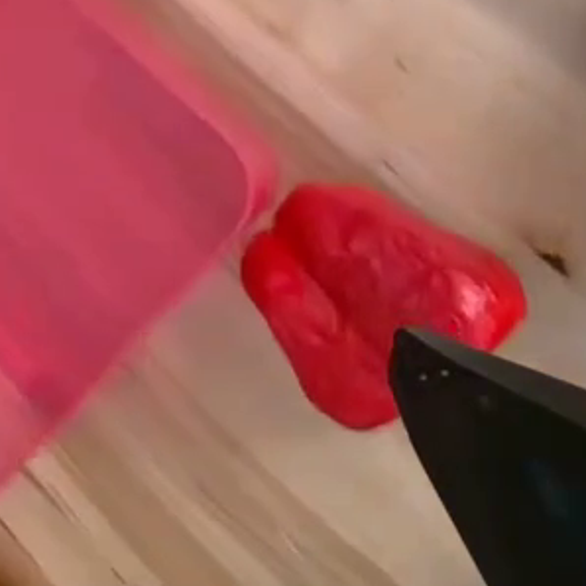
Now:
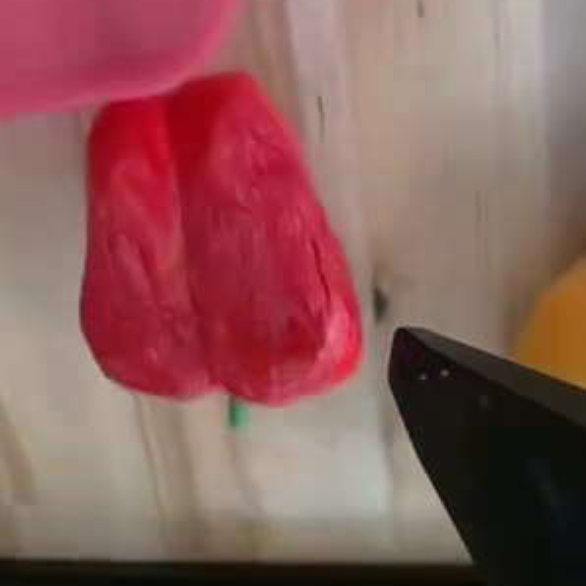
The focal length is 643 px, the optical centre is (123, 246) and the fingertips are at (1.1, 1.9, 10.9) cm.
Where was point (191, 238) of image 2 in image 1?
[337, 300]
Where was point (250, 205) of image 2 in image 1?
[356, 253]
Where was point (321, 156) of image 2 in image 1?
[415, 194]
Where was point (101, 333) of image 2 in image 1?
[328, 401]
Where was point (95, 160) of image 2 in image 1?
[253, 291]
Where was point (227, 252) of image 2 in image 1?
[362, 292]
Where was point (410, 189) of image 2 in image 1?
[497, 170]
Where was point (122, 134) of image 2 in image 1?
[259, 265]
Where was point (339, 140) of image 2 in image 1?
[418, 176]
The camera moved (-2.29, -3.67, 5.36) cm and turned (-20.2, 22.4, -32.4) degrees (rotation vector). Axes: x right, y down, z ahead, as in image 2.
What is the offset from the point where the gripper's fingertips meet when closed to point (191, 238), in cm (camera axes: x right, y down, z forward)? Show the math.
Match in image 1: (337, 300)
Lens distortion: small
Corrected for the turn = (337, 300) rotated by (20.2, -22.4, 32.4) degrees = (93, 116)
Shift in y = 116 - 238 = -122 px
Pixels from centre = 116 - 246 = -130 px
Depth = (focal length * move down - pixels from centre * move ahead) / shift = (643 * (-3.67) - (-130) * 5.36) / (-122) = (-2359.81 - (-696.8)) / (-122) = -1663.01 / (-122) = 13.6 cm
Right of the camera = (x - centre x) * depth / focal length = (191 - 123) * 13.6 / 643 = 1.4 cm
Down from the camera = (y - centre y) * depth / focal length = (238 - 246) * 13.6 / 643 = -0.2 cm
From the fingertips = (right, down, depth) - fingertips = (1.4, -0.2, 13.6) - (1.1, 1.9, 10.9) = (0.3, -2.1, 2.7) cm
Would the fingertips close on that exact spot? no
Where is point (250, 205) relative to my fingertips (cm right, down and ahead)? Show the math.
Match in image 1: (356, 253)
Lens distortion: small
Corrected for the turn = (356, 253) rotated by (20.2, -22.4, 32.4) degrees = (133, 88)
Shift in x = 133 - 250 = -117 px
Pixels from centre = 133 - 123 = 10 px
Depth = (focal length * move right - pixels from centre * move ahead) / shift = (643 * (-2.29) - 10 * 5.36) / (-117) = (-1472.47 - 53.6) / (-117) = -1526.07 / (-117) = 13.0 cm
Right of the camera = (x - centre x) * depth / focal length = (250 - 123) * 13.0 / 643 = 2.6 cm
Down from the camera = (y - centre y) * depth / focal length = (205 - 246) * 13.0 / 643 = -0.8 cm
From the fingertips = (right, down, depth) - fingertips = (2.6, -0.8, 13.0) - (1.1, 1.9, 10.9) = (1.5, -2.7, 2.1) cm
Would the fingertips close on that exact spot? no
